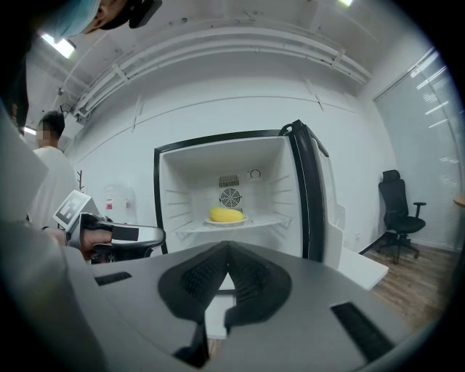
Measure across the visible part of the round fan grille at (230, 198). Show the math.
Actual size ≈ 8.3 cm
Opposite edges: (223, 191), (237, 205)
Size in pixels = √((237 − 223)² + (205 − 191)²) = 20 px
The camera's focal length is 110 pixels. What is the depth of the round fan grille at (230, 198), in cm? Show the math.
Depth = focal length × actual size / size in pixels = 110 × 8.3 / 20 = 45.7 cm
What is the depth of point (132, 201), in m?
0.98
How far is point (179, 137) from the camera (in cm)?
101.5
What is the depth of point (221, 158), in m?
0.37
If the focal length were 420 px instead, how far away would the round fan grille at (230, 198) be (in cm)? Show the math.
Depth = focal length × actual size / size in pixels = 420 × 8.3 / 20 = 174.3 cm
